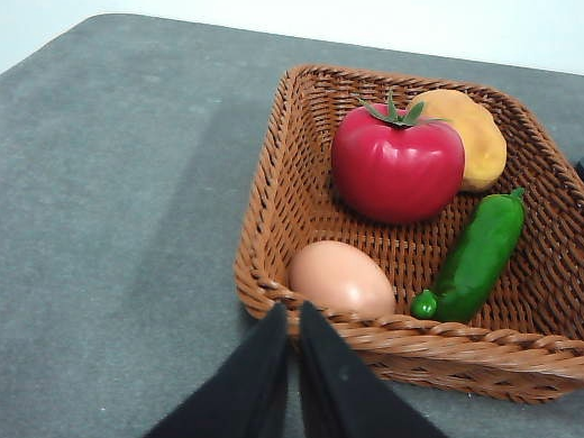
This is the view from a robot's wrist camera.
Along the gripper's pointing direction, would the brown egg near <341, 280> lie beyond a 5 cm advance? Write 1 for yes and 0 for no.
1
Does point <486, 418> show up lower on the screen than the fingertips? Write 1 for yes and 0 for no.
1
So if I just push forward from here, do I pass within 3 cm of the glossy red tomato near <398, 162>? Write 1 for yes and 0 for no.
0
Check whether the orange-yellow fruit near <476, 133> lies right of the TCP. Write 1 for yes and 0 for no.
1
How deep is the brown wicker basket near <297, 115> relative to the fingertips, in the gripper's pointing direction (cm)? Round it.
27
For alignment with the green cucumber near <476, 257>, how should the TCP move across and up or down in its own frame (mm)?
right 100, down 61
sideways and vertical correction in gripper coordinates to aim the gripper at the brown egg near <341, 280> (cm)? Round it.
right 2, down 5
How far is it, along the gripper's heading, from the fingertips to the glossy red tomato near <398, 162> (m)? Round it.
0.18
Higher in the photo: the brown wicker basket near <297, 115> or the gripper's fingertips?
the brown wicker basket near <297, 115>
